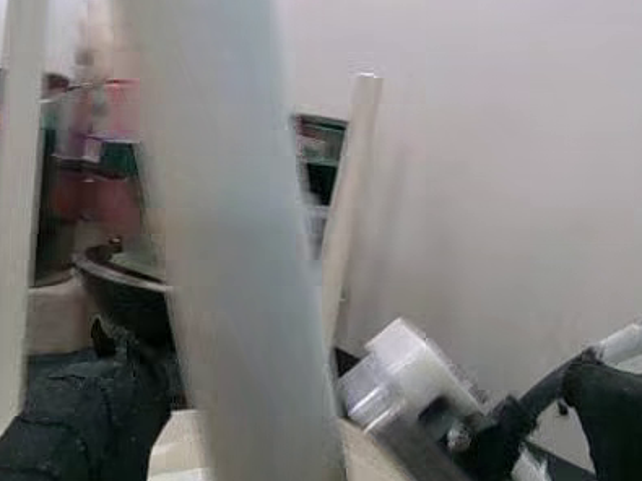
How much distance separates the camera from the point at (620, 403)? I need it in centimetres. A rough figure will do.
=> 9 centimetres
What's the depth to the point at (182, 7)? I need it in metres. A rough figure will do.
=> 0.10 metres
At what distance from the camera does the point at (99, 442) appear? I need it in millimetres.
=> 76 millimetres
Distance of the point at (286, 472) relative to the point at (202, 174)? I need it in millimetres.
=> 51 millimetres
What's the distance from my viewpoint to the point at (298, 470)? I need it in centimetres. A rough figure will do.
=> 11 centimetres
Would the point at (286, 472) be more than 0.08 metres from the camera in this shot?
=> Yes
